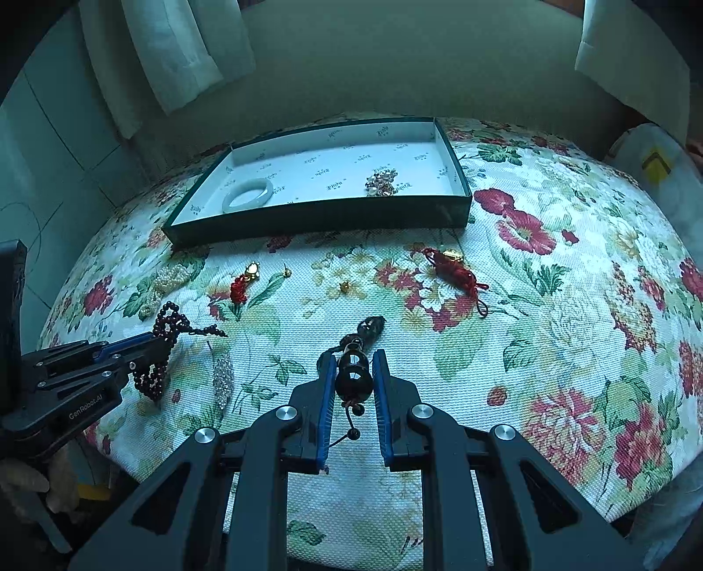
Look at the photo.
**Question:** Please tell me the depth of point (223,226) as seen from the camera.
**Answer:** Relative to the camera, point (223,226) sits at a depth of 24.5 centimeters.

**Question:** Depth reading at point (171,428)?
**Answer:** Measured from the camera, point (171,428) is 15.2 centimeters away.

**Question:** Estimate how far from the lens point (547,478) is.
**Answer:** Point (547,478) is at a depth of 4.4 centimeters.

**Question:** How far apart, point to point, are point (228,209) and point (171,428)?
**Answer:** As the crow flies, point (228,209) to point (171,428) is 24.5 centimeters.

